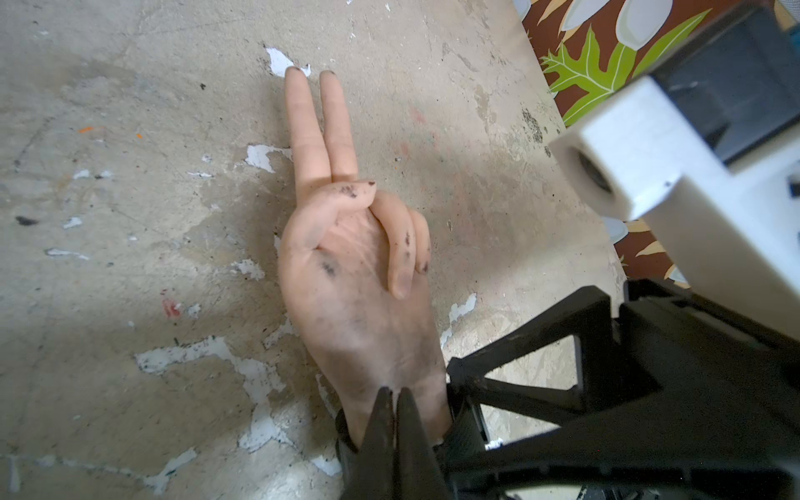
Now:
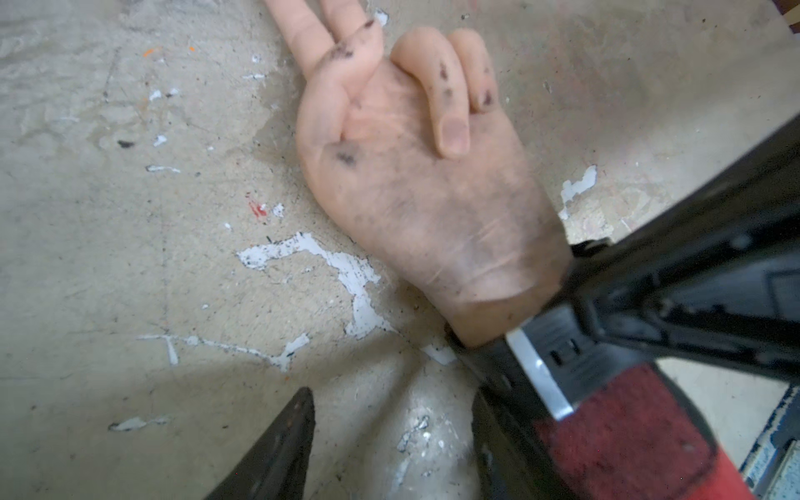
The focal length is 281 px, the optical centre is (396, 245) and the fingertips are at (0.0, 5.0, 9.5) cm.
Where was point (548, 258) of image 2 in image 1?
[435, 391]
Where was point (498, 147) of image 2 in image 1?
[421, 300]
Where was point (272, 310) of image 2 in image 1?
[161, 421]
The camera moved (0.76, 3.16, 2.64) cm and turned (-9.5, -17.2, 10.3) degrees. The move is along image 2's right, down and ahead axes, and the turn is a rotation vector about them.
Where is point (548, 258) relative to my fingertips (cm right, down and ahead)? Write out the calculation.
Match in image 1: (435, 391)
Lens distortion: small, but non-square pixels can throw off triangulation
Depth ≈ 9.2 cm
Right of the camera = (x - centre x) * depth / focal length = (548 - 396) * 9.2 / 281 = 5.0 cm
Down from the camera = (y - centre y) * depth / focal length = (258 - 245) * 9.2 / 281 = 0.4 cm
From the fingertips = (right, down, depth) - fingertips = (5.0, 0.4, 9.2) - (0.0, 5.0, 9.5) = (5.0, -4.6, -0.3) cm
Is that point where the fingertips would close? no
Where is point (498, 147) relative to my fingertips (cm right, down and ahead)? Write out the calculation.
Match in image 1: (421, 300)
Lens distortion: small, but non-square pixels can throw off triangulation
Depth ≈ 9.8 cm
Right of the camera ≈ 3.6 cm
Down from the camera ≈ -3.2 cm
From the fingertips = (right, down, depth) - fingertips = (3.6, -3.2, 9.8) - (0.0, 5.0, 9.5) = (3.6, -8.2, 0.3) cm
Is that point where the fingertips would close? no
